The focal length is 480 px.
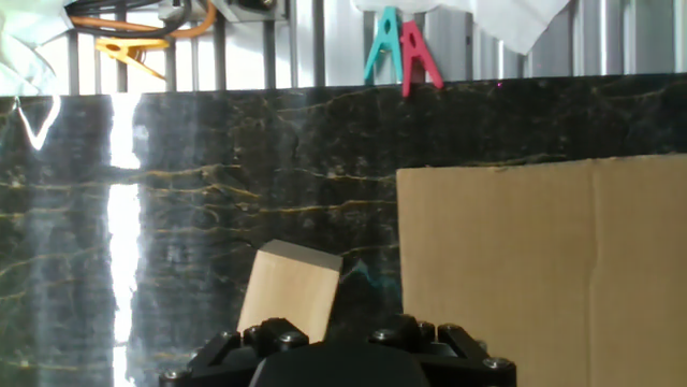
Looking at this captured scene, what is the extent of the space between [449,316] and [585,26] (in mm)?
249

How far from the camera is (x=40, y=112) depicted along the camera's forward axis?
1.297 feet

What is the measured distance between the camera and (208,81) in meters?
0.39

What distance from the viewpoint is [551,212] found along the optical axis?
37.6 centimetres

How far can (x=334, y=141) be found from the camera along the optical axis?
0.39 meters

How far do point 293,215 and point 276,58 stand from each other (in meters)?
0.13

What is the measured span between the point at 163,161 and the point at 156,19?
0.370 feet

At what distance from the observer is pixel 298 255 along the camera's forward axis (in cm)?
35.1

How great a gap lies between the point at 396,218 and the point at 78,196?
10.17 inches

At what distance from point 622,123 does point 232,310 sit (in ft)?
1.12

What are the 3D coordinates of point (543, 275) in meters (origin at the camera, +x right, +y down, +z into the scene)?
(0.152, 0.067, 0.376)

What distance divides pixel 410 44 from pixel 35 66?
0.981ft

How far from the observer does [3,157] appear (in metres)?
0.40

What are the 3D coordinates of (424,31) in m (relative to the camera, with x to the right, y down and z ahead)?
(0.061, -0.124, 0.384)

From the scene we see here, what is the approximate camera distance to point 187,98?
39.1cm

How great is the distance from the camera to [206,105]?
15.38 inches

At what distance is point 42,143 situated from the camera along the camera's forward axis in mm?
396

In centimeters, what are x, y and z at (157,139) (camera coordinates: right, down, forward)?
(-15.3, -4.0, 39.3)
